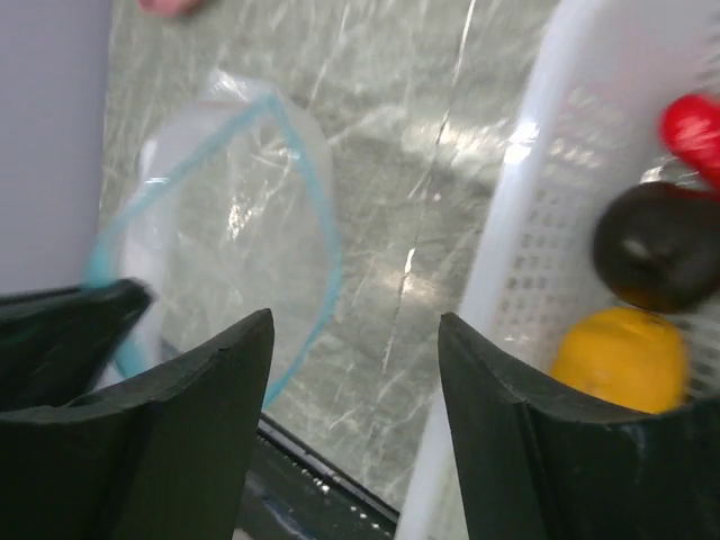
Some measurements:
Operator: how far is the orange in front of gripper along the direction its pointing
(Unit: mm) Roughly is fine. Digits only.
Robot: 15
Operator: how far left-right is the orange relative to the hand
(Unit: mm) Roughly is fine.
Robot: right 120
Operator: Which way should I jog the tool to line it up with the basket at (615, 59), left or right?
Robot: right
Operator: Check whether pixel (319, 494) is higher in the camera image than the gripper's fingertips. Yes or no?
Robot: No.
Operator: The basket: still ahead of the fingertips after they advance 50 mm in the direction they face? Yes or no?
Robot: Yes.
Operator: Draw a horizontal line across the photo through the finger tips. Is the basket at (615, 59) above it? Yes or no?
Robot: Yes.
